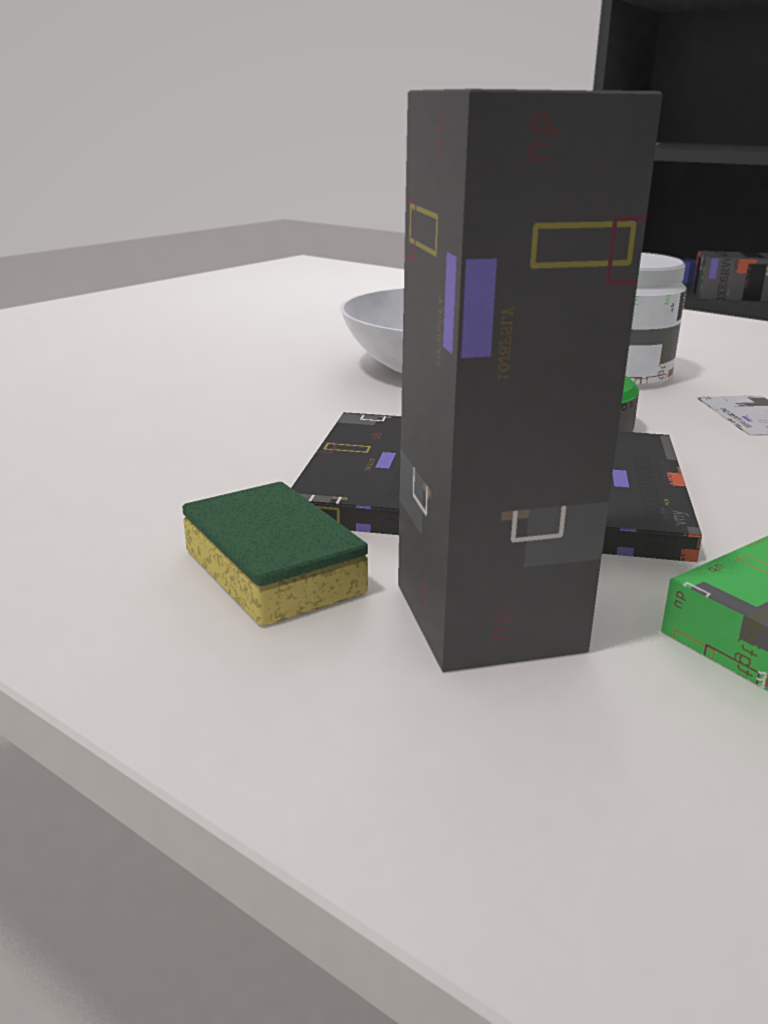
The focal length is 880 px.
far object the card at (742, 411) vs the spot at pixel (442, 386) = card at (742, 411)
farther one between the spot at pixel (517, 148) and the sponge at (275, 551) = sponge at (275, 551)
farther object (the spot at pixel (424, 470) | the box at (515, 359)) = spot at pixel (424, 470)
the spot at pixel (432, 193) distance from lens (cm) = 31
